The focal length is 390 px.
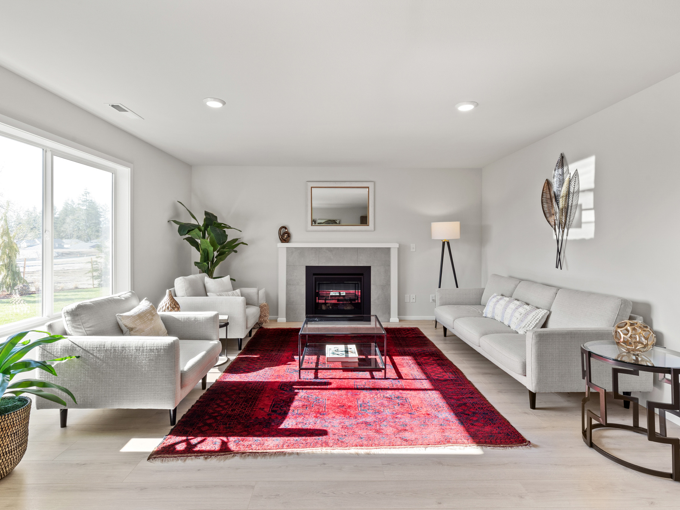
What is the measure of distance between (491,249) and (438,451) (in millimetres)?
3968

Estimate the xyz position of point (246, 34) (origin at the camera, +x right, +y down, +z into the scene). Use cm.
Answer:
(-49, -116, 205)

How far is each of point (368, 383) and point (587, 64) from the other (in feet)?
8.88

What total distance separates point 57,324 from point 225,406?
1216mm

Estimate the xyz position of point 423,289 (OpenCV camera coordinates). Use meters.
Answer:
(1.26, 0.52, 5.97)

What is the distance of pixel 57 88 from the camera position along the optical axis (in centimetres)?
276

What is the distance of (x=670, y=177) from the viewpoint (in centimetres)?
265

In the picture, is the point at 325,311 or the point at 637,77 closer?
the point at 637,77

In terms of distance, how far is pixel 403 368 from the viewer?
12.0ft

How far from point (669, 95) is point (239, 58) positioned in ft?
9.23

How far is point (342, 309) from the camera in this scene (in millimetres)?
5889

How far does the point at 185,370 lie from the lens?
2530 millimetres

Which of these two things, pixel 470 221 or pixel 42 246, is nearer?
pixel 42 246

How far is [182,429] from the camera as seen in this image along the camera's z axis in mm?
2416

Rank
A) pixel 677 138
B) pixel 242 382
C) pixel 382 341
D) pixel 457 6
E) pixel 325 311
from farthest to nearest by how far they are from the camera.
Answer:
pixel 325 311
pixel 382 341
pixel 242 382
pixel 677 138
pixel 457 6

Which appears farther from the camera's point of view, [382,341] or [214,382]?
[382,341]

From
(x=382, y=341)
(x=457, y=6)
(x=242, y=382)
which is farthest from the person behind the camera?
(x=382, y=341)

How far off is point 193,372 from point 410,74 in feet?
8.01

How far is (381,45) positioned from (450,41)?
1.22ft

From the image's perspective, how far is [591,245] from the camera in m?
3.42

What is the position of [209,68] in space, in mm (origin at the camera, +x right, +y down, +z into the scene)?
(-828, -1178, 2458)

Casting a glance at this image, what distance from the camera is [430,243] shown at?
19.5 ft

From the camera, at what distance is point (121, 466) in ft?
6.64
